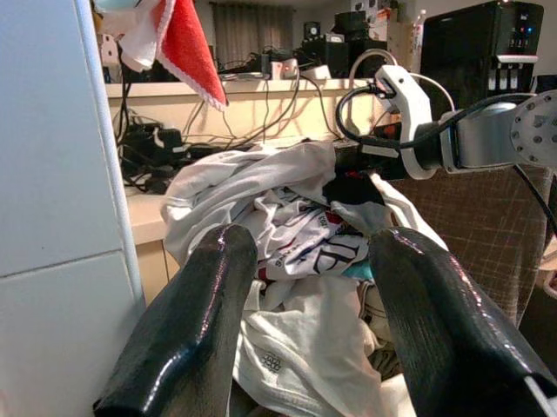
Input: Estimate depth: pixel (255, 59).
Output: 111.0 cm.
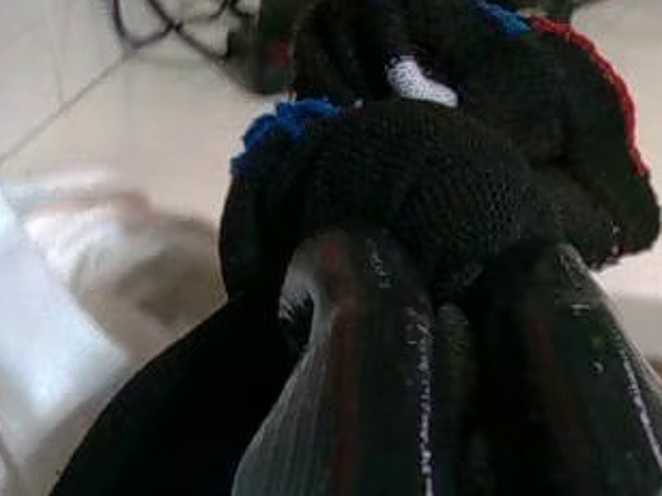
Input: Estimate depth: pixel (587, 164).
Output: 13.8 cm.
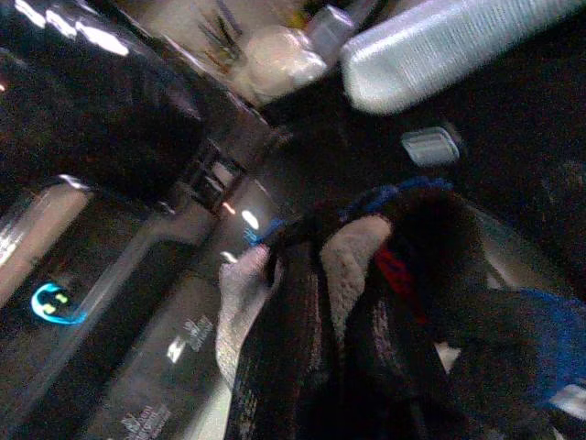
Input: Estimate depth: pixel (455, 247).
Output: 8.4 cm.
